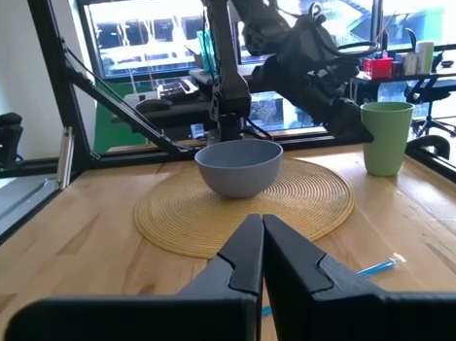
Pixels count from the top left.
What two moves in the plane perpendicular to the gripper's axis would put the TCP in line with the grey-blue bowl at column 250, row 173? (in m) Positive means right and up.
(0.01, -0.11)

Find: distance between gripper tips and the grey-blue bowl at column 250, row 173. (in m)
0.36

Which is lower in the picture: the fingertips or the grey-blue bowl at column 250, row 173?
the fingertips

